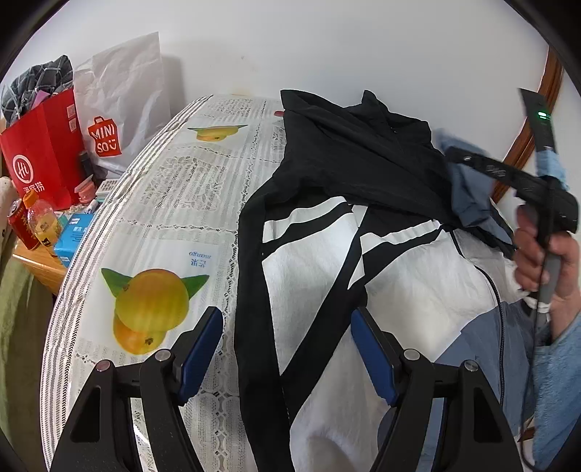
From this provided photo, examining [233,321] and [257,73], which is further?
[257,73]

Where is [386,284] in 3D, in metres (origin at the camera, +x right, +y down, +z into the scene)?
(0.078, 0.025, 0.164)

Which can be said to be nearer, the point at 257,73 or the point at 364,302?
the point at 364,302

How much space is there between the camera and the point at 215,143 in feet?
0.82

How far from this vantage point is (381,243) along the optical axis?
0.18m

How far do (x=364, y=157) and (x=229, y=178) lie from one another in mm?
204

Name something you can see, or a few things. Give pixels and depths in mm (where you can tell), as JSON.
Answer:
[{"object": "red paper bag", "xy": [40, 152]}, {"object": "table", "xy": [174, 203], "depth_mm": 181}, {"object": "white Miniso bag", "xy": [116, 109]}, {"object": "blue sleeve", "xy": [468, 195]}]

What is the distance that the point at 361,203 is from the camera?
23.3 cm

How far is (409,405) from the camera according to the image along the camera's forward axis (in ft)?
0.16

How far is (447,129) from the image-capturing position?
43.4 cm

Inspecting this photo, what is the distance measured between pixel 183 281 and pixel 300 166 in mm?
151

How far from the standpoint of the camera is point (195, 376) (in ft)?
0.23

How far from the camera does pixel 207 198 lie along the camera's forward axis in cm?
19.3

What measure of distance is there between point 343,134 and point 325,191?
165mm

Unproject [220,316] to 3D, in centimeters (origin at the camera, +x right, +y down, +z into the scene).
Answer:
(-3.4, 3.3, 10.8)

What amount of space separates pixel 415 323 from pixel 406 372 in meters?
0.10

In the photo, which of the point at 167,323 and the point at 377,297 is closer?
the point at 167,323

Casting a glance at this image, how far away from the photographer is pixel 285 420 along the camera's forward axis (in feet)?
0.29
